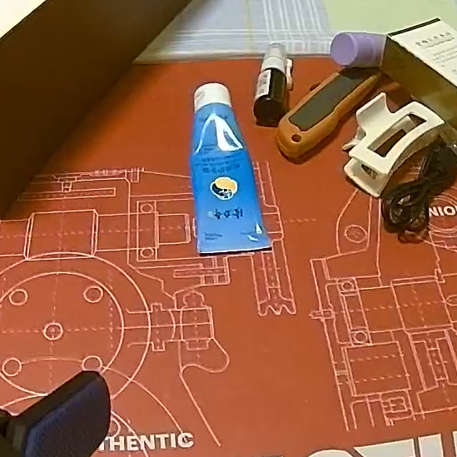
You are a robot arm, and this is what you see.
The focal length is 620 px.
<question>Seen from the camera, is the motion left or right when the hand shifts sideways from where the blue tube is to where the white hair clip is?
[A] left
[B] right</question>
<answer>B</answer>
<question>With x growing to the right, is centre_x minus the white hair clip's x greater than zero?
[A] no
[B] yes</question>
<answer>A</answer>
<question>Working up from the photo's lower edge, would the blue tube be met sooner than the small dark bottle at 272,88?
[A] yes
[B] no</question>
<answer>A</answer>
